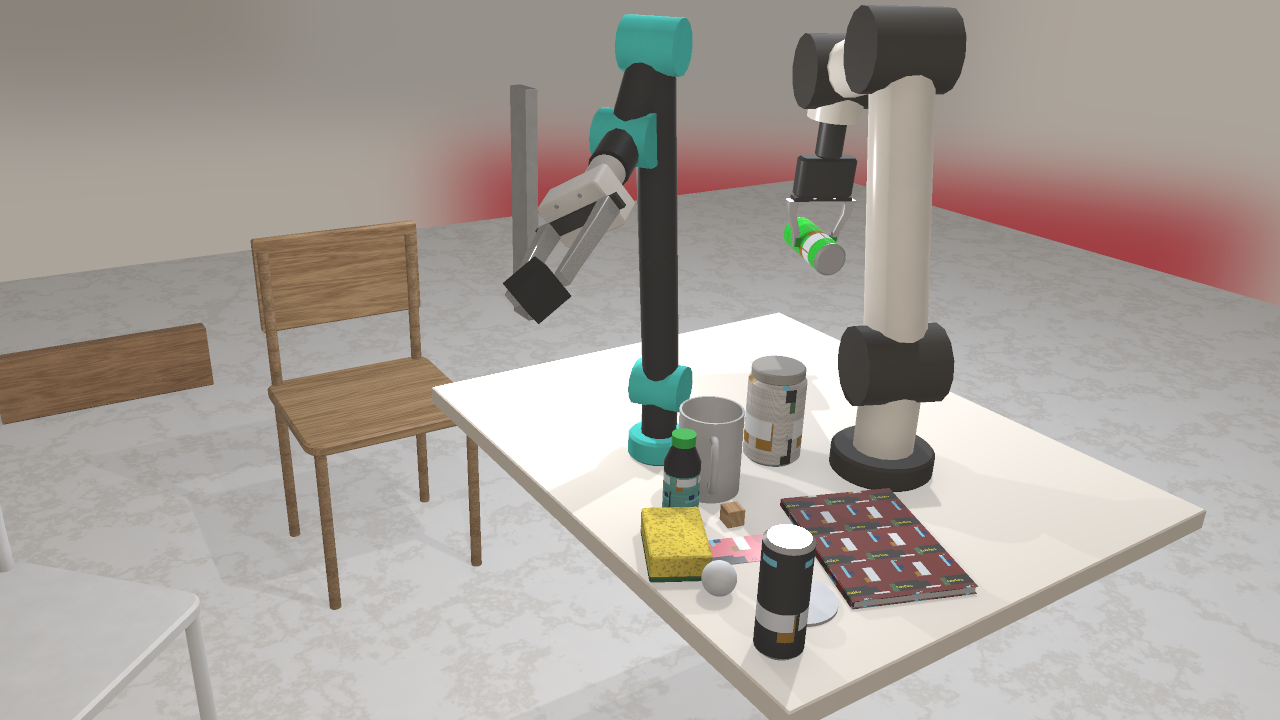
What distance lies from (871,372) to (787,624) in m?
0.41

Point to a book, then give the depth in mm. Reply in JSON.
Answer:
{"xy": [877, 549], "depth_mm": 1209}

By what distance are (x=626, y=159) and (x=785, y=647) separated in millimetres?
555

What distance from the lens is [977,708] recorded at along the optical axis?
7.433 ft

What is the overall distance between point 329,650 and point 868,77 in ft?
6.00

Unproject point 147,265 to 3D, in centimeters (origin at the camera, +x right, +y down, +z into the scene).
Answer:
(-242.0, -46.4, 497.4)

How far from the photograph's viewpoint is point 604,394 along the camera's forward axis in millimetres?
1617

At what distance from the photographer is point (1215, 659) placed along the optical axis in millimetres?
2449

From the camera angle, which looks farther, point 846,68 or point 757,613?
point 846,68

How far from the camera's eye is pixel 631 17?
3.779 feet

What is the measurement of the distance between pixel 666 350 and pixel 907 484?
14.51 inches

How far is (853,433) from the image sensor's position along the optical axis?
4.717 ft

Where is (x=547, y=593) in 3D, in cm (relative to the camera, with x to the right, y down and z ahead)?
(-23.8, 60.2, 260.9)

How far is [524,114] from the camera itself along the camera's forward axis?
4.09 m

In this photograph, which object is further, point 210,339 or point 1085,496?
point 210,339

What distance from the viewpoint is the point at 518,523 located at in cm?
291.3

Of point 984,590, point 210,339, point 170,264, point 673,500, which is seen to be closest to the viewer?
point 984,590

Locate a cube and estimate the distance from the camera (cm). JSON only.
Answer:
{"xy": [732, 514], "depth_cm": 125.4}

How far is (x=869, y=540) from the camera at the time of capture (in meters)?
1.23
